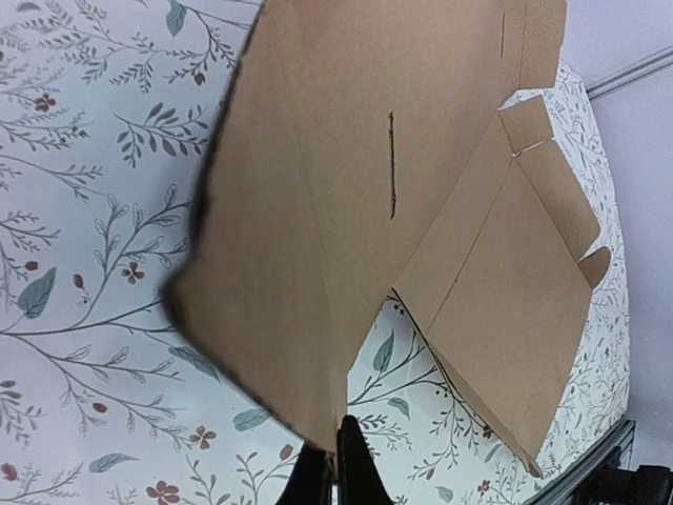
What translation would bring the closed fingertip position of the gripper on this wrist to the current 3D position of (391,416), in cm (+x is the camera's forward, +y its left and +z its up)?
(14.8, -4.3, -7.2)

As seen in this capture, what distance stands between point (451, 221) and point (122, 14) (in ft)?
1.018

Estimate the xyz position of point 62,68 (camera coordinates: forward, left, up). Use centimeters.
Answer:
(17.0, 18.0, 11.8)

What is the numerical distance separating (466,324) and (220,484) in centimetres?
22.3

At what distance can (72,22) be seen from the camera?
17.4cm

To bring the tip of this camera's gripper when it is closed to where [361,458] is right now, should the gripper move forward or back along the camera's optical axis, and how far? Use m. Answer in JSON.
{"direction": "back", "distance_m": 0.022}

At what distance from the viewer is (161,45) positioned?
20.6 centimetres

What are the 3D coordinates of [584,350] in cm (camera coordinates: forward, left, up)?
(39.8, -34.7, -14.4)

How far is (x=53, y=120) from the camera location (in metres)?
0.166

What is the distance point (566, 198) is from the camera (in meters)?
0.389

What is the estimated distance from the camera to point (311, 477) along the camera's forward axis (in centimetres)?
6.4

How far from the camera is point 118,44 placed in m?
0.191

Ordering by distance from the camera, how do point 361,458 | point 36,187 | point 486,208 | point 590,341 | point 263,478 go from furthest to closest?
1. point 590,341
2. point 486,208
3. point 263,478
4. point 36,187
5. point 361,458

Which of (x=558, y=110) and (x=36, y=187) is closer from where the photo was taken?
(x=36, y=187)

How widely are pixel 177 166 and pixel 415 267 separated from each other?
0.179m

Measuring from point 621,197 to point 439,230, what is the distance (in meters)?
0.627

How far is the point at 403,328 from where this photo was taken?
0.847 ft

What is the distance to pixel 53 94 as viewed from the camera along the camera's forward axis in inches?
6.56

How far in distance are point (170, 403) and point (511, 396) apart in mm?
298

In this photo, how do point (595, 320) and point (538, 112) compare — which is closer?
point (538, 112)

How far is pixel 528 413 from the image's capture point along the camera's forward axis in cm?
30.5

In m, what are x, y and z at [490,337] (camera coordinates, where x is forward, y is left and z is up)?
(0.296, -0.142, -0.081)

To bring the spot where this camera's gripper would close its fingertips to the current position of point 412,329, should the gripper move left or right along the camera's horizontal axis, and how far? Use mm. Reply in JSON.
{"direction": "right", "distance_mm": 60}

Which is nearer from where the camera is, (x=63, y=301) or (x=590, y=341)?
(x=63, y=301)

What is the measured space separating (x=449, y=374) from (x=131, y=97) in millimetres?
304

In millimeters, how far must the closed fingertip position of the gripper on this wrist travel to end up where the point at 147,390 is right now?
134

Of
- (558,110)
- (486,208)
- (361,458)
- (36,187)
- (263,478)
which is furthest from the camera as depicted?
(558,110)
